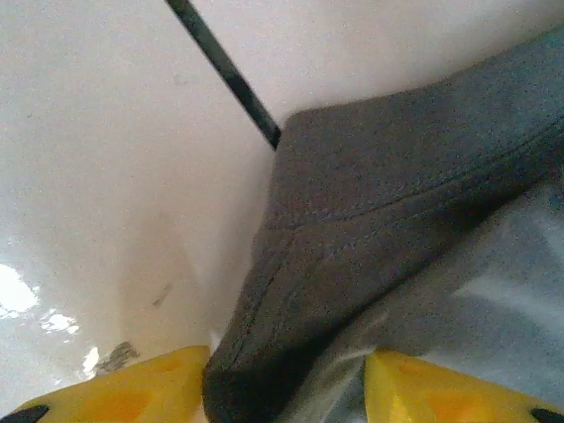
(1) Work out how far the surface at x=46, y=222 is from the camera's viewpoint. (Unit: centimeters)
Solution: 8.2
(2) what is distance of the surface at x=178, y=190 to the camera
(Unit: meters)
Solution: 0.087
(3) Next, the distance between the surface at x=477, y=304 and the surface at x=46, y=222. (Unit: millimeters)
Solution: 104
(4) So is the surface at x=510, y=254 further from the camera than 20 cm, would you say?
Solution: No.
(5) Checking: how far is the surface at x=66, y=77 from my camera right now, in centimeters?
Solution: 7.7
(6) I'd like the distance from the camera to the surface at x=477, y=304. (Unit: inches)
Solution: 3.9
